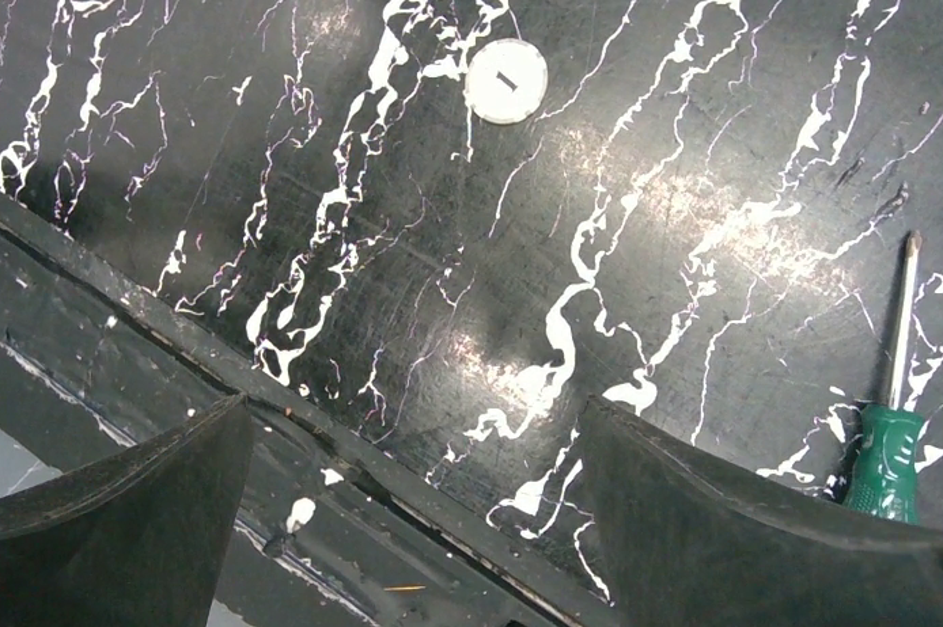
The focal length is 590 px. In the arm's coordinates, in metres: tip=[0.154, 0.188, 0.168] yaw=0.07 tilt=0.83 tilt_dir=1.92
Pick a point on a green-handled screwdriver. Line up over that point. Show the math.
Green-handled screwdriver: at (882, 494)
Going straight down, the gripper lands at: (505, 343)
Error right in the image ≈ 0.159 m
Error up in the image ≈ -0.058 m
Image right, in the arm's axes = (cos(yaw), sin(yaw)) = (cos(0.07), sin(0.07)) = (0.998, 0.070)
Image up, in the arm's axes = (-sin(yaw), cos(yaw)) = (-0.070, 0.998)
Move = error right × image right + error up × image up = 0.159 × (0.998, 0.070) + (-0.058) × (-0.070, 0.998) = (0.163, -0.047) m
New position = tip + move = (0.154, 0.188) + (0.163, -0.047) = (0.317, 0.141) m
Length of the move = √(0.163² + (-0.047)²) = 0.170 m
Lined up before moving (within 0.02 m)? 0.170 ≥ 0.02, so no
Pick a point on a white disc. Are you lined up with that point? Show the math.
White disc: at (506, 84)
Going straight down, the gripper lands at: (505, 343)
Error right in the image ≈ 0.001 m
Error up in the image ≈ 0.125 m
Image right, in the arm's axes = (cos(yaw), sin(yaw)) = (cos(0.07), sin(0.07)) = (0.998, 0.070)
Image up, in the arm's axes = (-sin(yaw), cos(yaw)) = (-0.070, 0.998)
Move = error right × image right + error up × image up = 0.001 × (0.998, 0.070) + 0.125 × (-0.070, 0.998) = (-0.008, 0.125) m
New position = tip + move = (0.154, 0.188) + (-0.008, 0.125) = (0.146, 0.313) m
Length of the move = √((-0.008)² + 0.125²) = 0.125 m
Lined up (within 0.02 m)? 0.125 ≥ 0.02, so no
